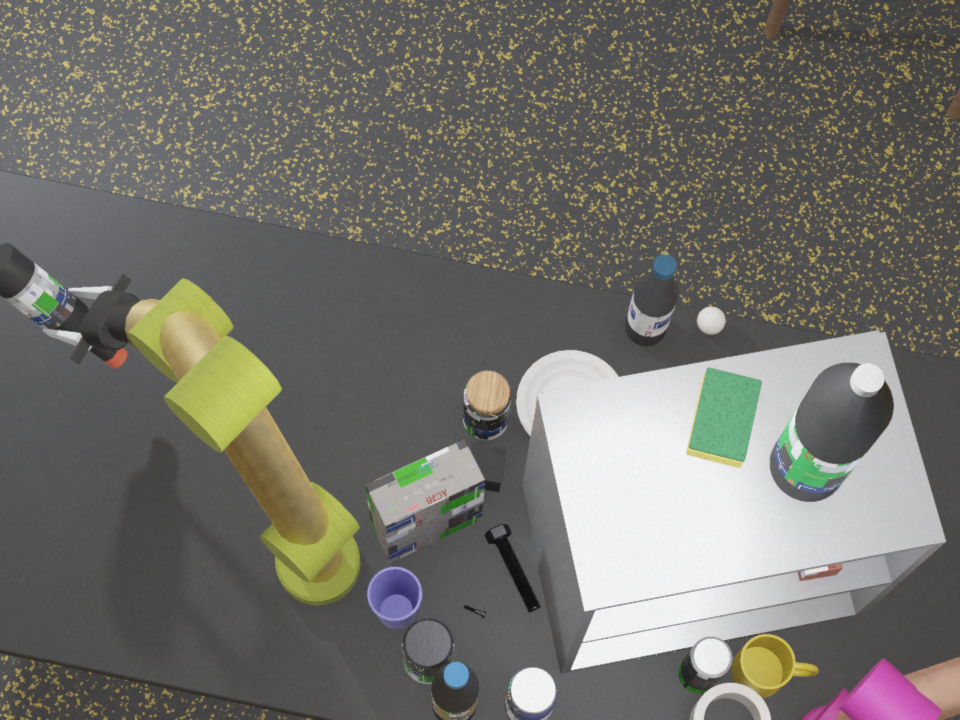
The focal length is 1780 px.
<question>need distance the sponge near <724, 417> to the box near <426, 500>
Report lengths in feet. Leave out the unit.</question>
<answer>1.4</answer>
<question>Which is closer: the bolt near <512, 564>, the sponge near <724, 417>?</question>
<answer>sponge</answer>
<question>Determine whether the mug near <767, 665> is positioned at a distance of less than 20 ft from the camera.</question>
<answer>yes</answer>
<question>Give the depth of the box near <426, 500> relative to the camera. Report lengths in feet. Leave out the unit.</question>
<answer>7.4</answer>
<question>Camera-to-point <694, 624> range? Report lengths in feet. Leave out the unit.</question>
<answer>7.9</answer>
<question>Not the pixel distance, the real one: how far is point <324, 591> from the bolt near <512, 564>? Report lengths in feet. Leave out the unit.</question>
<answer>0.8</answer>
